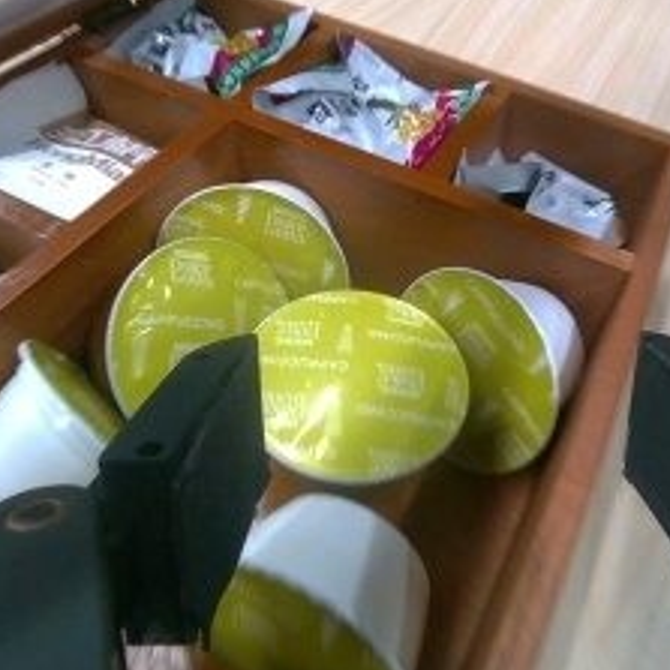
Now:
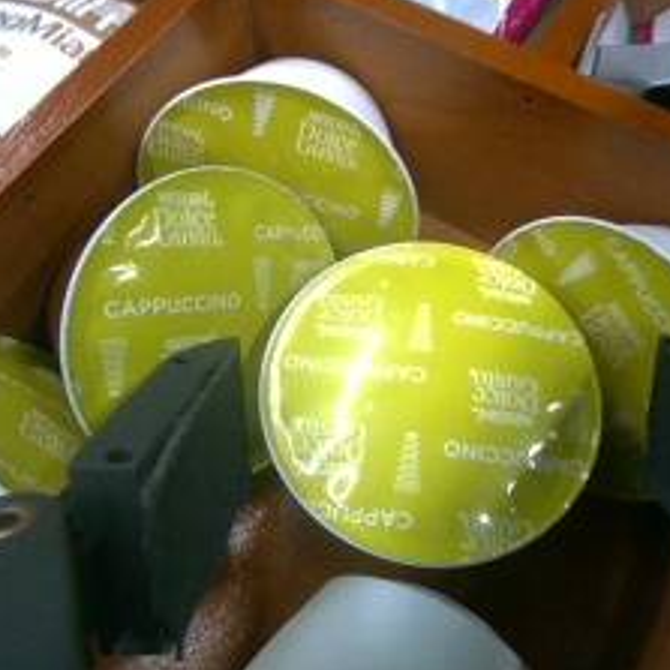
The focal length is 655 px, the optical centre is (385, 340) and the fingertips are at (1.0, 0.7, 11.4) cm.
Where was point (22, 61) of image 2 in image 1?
[81, 181]
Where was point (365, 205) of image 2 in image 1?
[311, 270]
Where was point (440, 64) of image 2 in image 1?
[361, 181]
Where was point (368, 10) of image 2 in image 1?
[313, 148]
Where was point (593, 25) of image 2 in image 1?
[460, 156]
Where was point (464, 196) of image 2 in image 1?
[379, 267]
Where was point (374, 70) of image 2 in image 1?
[318, 187]
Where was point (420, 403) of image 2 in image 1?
[343, 382]
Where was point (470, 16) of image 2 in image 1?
[388, 155]
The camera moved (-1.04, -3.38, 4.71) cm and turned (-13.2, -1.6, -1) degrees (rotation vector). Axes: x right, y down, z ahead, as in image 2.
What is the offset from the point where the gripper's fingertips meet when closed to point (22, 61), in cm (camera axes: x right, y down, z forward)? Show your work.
In image 1: (81, 181)
Lens distortion: small
Corrected for the turn = (81, 181) rotated by (13.2, 1.6, 1) degrees = (81, 6)
Shift in x = 81 - 22 = 59 px
Pixels from centre = 81 - 385 = -304 px
Depth = (focal length * move right - pixels from centre * move ahead) / shift = (655 * (-1.04) - (-304) * 4.71) / 59 = (-681.2 - (-1431.84)) / 59 = 750.64 / 59 = 12.7 cm
Right of the camera = (x - centre x) * depth / focal length = (22 - 385) * 12.7 / 655 = -7.0 cm
Down from the camera = (y - centre y) * depth / focal length = (61 - 340) * 12.7 / 655 = -5.4 cm
From the fingertips = (right, down, depth) - fingertips = (-7.0, -5.4, 12.7) - (1.0, 0.7, 11.4) = (-8.0, -6.1, 1.3) cm
Would closing now pinch that exact spot? no
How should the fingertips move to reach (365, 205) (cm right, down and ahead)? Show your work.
In image 1: (311, 270)
Lens distortion: small
Corrected for the turn = (311, 270) rotated by (13.2, 1.6, 1) degrees = (329, 110)
Shift in y = 110 - 205 = -95 px
Pixels from centre = 110 - 340 = -230 px
Depth = (focal length * move down - pixels from centre * move ahead) / shift = (655 * (-3.38) - (-230) * 4.71) / (-95) = (-2213.9 - (-1083.3)) / (-95) = -1130.6 / (-95) = 11.9 cm
Right of the camera = (x - centre x) * depth / focal length = (365 - 385) * 11.9 / 655 = -0.4 cm
Down from the camera = (y - centre y) * depth / focal length = (205 - 340) * 11.9 / 655 = -2.5 cm
From the fingertips = (right, down, depth) - fingertips = (-0.4, -2.5, 11.9) - (1.0, 0.7, 11.4) = (-1.4, -3.2, 0.5) cm
Would closing now pinch that exact spot? no
